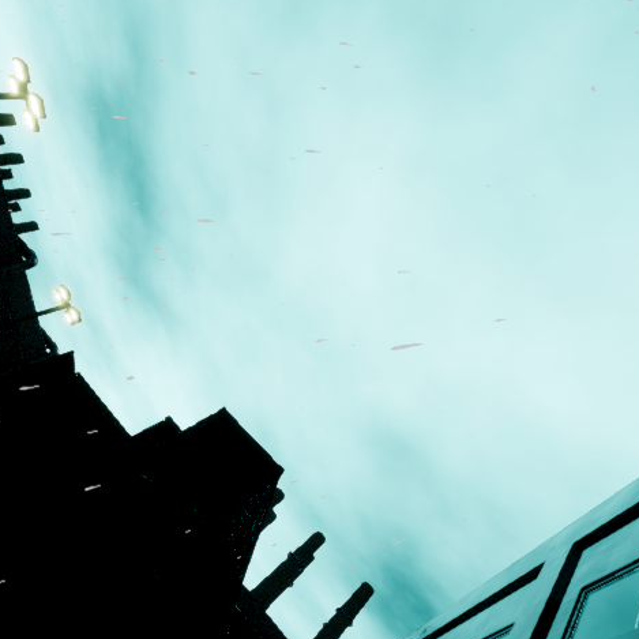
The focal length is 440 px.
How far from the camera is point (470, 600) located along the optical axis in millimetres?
11492

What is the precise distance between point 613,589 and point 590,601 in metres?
0.54

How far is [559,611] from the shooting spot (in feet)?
23.2

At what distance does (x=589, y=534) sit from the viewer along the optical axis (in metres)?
7.98

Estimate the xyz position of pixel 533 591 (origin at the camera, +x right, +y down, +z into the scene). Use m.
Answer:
(4.27, 5.49, 8.07)

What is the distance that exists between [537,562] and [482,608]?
2.61 metres

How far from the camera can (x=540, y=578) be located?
327 inches

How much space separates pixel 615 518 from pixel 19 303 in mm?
57722

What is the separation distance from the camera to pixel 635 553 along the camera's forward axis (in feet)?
21.0

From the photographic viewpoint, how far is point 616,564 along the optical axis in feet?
21.8

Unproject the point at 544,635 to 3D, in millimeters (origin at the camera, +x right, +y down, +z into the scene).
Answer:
(3786, 5357, 6717)

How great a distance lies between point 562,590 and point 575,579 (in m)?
0.33

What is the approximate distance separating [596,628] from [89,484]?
32.4ft

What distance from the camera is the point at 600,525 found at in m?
7.81

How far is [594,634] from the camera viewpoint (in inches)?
232

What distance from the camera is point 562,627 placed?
21.5 ft

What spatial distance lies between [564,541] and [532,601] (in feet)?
5.42

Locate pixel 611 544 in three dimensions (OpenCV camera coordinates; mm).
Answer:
(5269, 4108, 7359)
